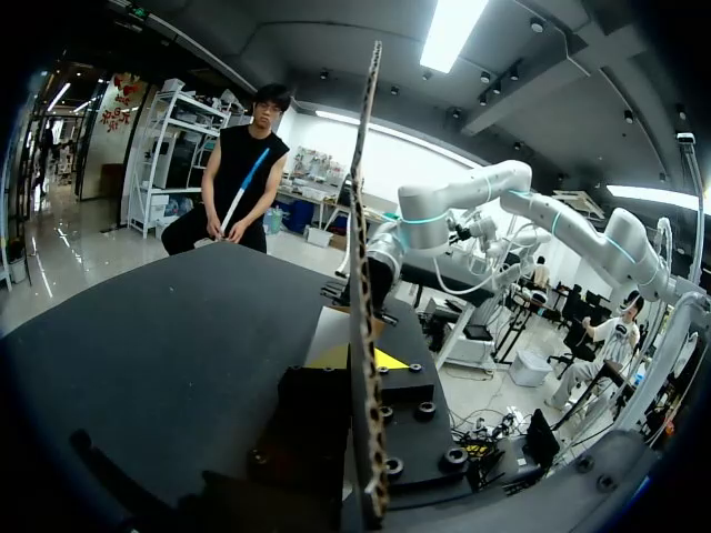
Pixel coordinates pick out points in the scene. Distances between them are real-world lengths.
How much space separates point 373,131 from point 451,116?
169.3cm

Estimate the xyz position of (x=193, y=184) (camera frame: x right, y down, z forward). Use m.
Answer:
(-2.424, -1.123, 2.734)

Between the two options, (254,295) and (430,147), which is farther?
(430,147)

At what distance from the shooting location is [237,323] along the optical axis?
36.0 cm

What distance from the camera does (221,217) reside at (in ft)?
3.83

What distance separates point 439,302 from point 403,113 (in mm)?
3723

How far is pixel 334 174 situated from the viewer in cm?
476.1

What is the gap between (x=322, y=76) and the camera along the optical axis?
3.65 meters

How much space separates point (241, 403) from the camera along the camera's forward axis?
21.8cm

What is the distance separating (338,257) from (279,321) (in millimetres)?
3451

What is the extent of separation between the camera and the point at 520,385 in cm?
156.9

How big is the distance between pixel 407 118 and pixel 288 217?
121.09 inches

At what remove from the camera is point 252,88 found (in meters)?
3.50

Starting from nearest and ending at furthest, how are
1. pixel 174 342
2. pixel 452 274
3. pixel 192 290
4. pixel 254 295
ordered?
1. pixel 174 342
2. pixel 192 290
3. pixel 254 295
4. pixel 452 274

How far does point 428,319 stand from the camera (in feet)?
6.84

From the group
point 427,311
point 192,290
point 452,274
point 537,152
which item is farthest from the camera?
point 537,152

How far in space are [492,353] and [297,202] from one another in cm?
409.0

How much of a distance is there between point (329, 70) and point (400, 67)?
1601mm

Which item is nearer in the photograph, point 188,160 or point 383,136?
point 188,160

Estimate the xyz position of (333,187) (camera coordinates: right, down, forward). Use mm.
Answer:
(-503, -1568, 4820)

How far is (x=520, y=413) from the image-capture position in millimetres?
1198

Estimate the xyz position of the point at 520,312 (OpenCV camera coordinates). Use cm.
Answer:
(149.2, 47.7, 173.8)

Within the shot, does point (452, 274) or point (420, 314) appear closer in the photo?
point (452, 274)
